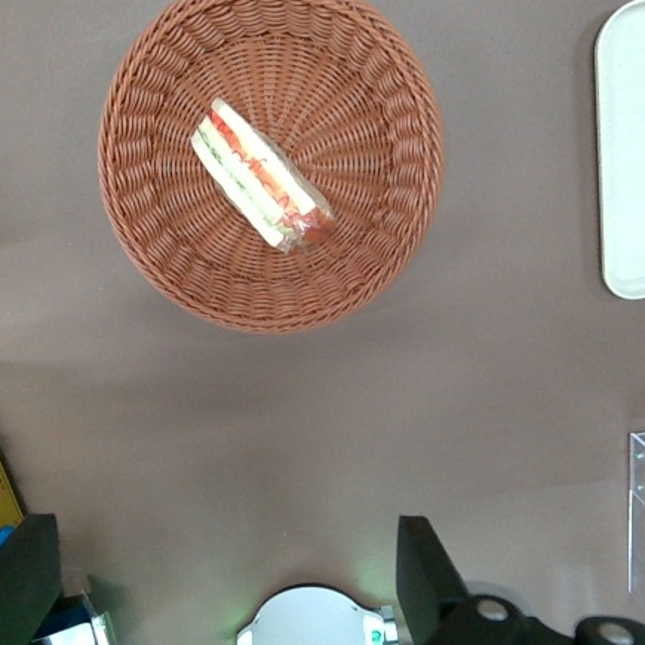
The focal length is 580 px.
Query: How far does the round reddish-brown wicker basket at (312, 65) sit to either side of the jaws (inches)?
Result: right: 1.8 in
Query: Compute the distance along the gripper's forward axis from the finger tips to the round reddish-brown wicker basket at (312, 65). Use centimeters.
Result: roughly 37.6 cm
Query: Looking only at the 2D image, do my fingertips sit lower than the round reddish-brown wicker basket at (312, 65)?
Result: yes
